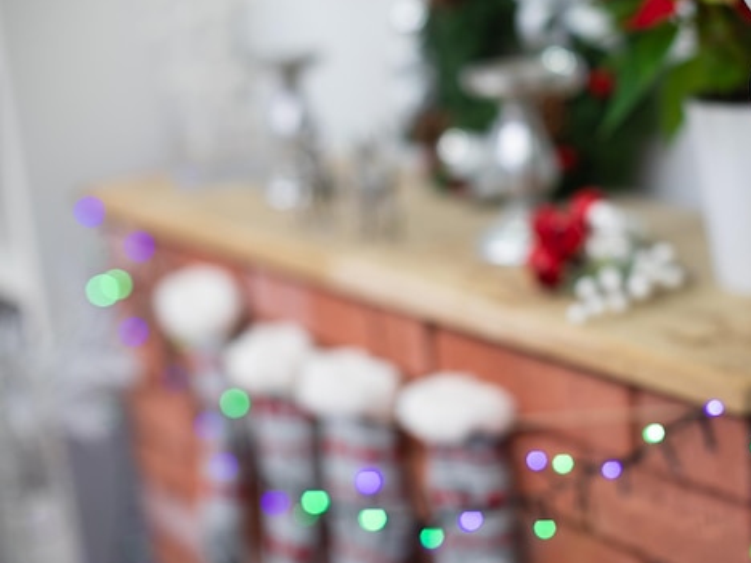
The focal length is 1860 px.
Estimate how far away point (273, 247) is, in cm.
164.1
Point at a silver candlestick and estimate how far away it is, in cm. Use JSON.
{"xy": [520, 140], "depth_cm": 157.4}
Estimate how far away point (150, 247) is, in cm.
189.3
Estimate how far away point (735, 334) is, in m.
1.32
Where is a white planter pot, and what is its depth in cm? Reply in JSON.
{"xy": [740, 198], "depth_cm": 138.3}
